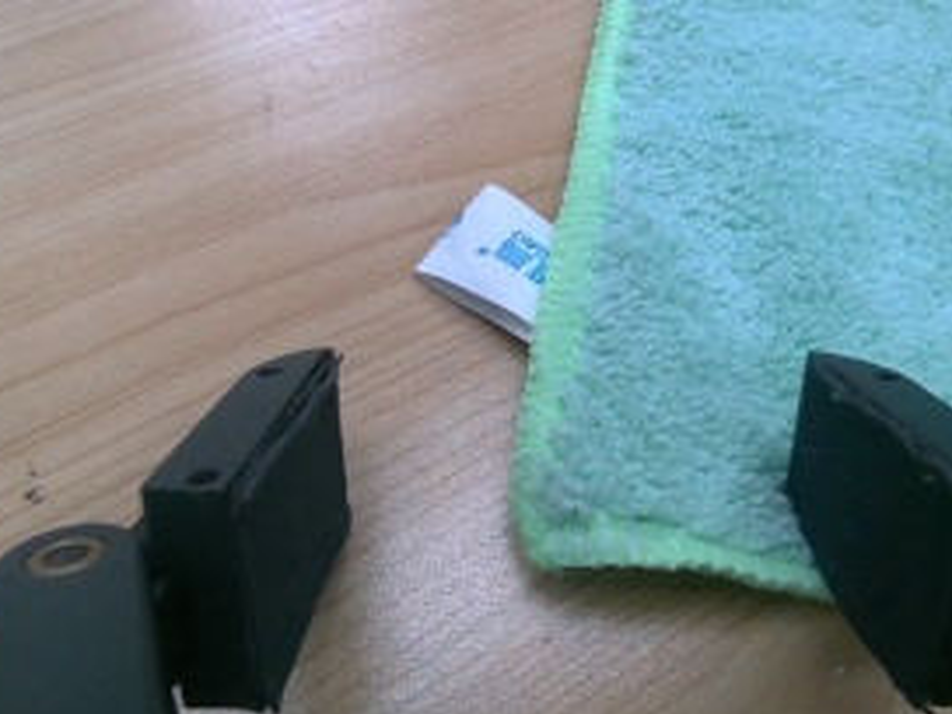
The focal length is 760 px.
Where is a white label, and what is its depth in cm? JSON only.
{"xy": [488, 260], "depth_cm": 12.1}
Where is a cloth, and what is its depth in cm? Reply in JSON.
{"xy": [603, 509], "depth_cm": 9.6}
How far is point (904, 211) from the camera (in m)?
0.121
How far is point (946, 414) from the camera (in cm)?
7.8
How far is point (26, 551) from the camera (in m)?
0.067
